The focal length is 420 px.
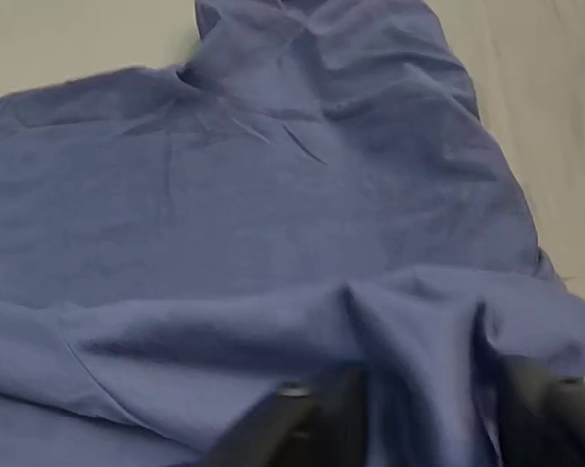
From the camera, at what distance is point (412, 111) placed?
0.210 meters

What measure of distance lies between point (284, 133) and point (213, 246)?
7.7 centimetres

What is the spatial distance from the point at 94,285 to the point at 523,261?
0.219 m

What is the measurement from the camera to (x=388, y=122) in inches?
8.52

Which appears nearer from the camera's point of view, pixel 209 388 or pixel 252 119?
pixel 209 388

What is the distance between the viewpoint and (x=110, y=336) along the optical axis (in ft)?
0.563

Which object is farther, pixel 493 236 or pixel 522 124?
pixel 522 124

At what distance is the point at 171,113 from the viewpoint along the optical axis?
0.878 ft

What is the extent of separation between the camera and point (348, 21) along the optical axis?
9.99 inches

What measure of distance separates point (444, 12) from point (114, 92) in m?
0.258

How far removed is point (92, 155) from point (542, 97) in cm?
29.8

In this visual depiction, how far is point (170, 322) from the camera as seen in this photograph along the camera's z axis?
0.543 ft

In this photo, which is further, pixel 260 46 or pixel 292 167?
pixel 260 46

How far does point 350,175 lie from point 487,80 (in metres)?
0.113

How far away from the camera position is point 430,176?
197mm

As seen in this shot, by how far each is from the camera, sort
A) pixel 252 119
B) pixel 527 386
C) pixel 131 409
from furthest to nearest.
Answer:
1. pixel 252 119
2. pixel 131 409
3. pixel 527 386

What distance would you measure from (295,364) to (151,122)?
190mm

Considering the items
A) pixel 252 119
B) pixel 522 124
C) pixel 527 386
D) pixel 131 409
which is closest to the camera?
pixel 527 386

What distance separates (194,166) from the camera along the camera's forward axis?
245 mm

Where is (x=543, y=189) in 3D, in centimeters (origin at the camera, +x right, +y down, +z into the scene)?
(12.8, -2.1, 18.8)

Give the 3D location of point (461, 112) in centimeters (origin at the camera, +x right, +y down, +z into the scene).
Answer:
(8.6, -6.3, 19.9)

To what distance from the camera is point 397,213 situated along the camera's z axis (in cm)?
19.9

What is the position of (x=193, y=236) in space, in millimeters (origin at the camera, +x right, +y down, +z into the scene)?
(-52, 2, 222)
